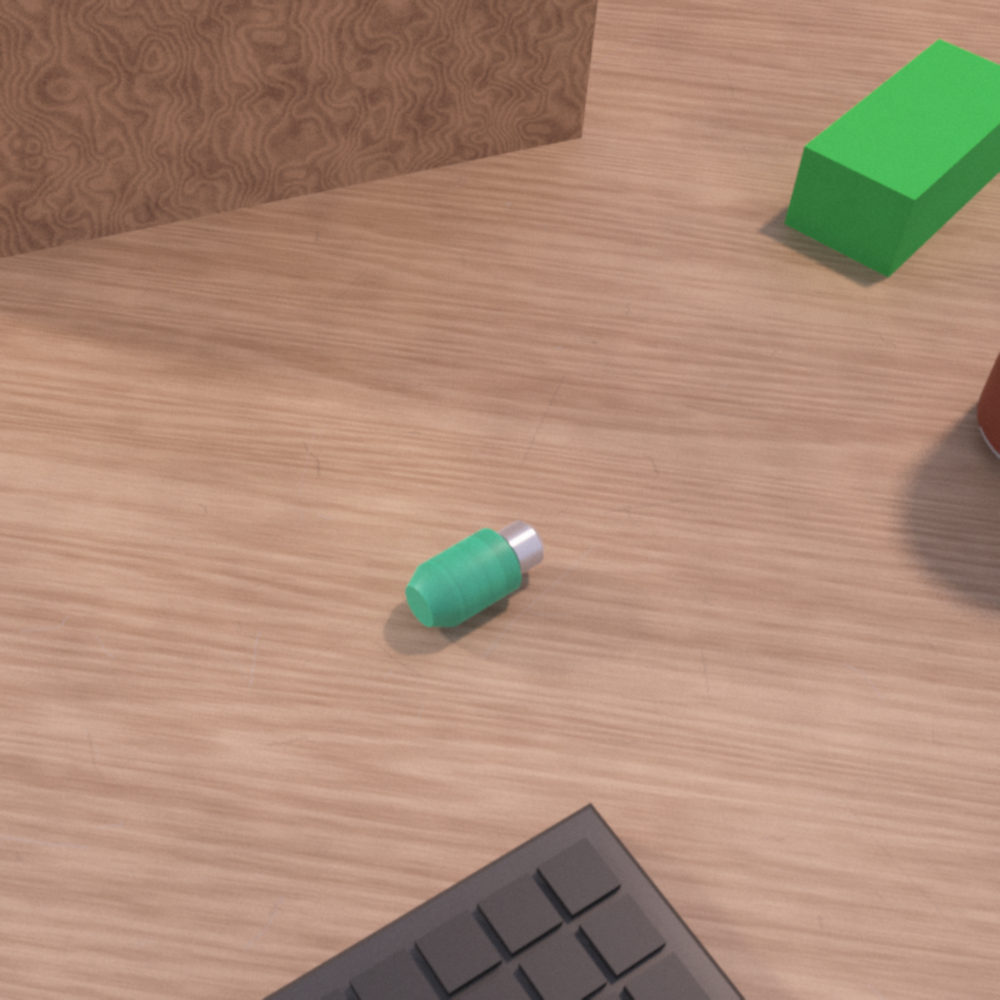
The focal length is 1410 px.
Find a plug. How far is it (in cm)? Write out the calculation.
Position in the image: (473, 574)
Edge pixels: (411, 610), (540, 536)
Apparent size = √((540 − 411)² + (610 − 536)²) = 149 px
Actual size ≈ 4.7 cm
Depth = focal length × actual size / apparent size = 1410 × 4.7 / 149 = 44.5 cm
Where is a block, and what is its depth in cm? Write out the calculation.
Position in the image: (902, 159)
Edge pixels: (855, 106), (956, 212)
Apparent size = √((956 − 855)² + (212 − 106)²) = 146 px
Actual size ≈ 6.3 cm
Depth = focal length × actual size / apparent size = 1410 × 6.3 / 146 = 60.8 cm
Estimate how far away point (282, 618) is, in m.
0.441
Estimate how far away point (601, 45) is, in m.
0.673
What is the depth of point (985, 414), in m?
0.501
